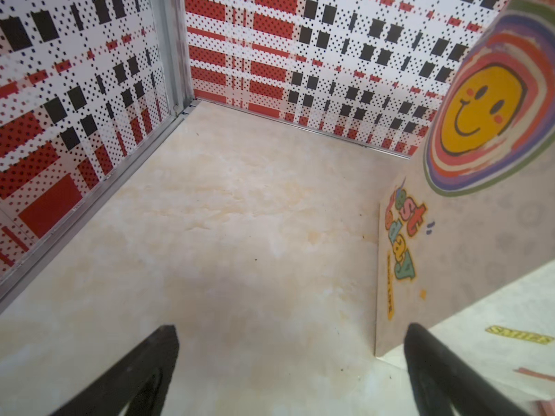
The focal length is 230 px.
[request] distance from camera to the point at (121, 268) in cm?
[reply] The camera is 23.9 cm from the point at (121, 268).
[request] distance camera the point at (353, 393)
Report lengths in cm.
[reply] The camera is 19.8 cm from the point at (353, 393).
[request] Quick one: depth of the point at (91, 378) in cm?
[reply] Depth: 18.4 cm.
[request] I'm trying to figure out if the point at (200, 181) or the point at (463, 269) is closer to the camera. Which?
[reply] The closer one is the point at (463, 269).
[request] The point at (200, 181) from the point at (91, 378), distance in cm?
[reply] Somewhere around 21.4 cm.
